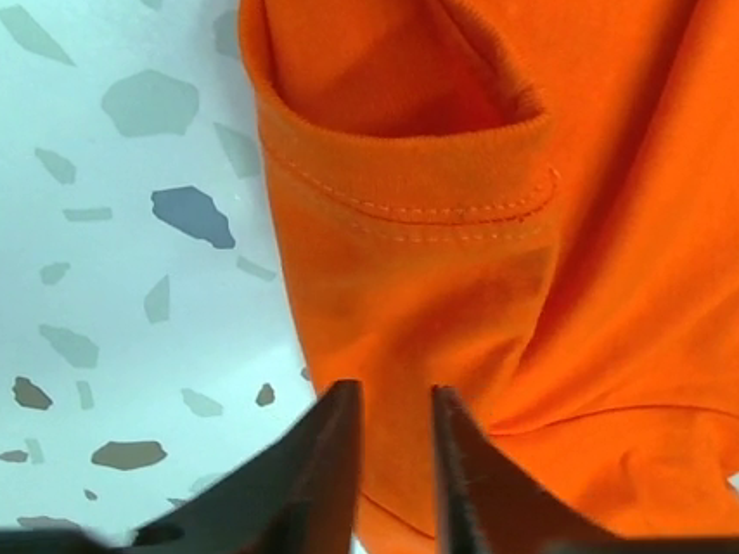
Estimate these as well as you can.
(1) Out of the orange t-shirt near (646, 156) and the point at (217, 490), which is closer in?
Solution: The point at (217, 490).
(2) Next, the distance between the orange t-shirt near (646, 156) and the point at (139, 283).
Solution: 13.0 centimeters.
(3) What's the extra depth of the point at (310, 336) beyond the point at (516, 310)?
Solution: 2.3 centimeters.
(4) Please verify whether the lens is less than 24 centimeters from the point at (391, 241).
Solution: Yes.
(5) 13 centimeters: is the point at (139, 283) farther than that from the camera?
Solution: Yes.
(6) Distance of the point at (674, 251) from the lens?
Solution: 17.4 centimeters.
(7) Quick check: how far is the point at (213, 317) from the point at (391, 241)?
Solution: 6.6 centimeters.
